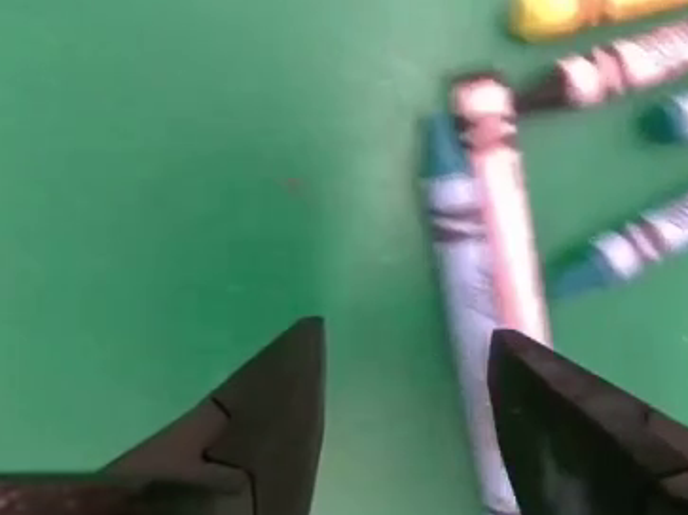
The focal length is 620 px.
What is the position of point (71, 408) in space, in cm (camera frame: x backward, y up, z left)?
(-10.9, -2.6, 4.8)

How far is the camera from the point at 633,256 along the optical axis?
0.370ft

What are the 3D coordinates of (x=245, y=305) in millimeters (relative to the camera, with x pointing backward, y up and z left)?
(-111, -9, 18)

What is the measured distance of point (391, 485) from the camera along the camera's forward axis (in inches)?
4.63

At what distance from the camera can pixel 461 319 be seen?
0.374 ft

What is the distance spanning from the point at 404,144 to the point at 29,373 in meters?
0.077

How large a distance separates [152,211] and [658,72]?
95 mm

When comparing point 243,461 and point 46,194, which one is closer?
point 243,461

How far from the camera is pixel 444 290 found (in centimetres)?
11.5

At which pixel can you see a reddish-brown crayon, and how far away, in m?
(503, 197), 0.109 m

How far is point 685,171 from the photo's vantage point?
0.118 metres

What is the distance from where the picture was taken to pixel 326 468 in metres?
0.116

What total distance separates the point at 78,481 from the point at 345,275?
0.078 metres

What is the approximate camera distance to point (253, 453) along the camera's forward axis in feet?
0.209

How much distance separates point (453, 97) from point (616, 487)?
0.070 metres

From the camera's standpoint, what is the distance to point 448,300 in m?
0.115

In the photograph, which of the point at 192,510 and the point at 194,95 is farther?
the point at 194,95
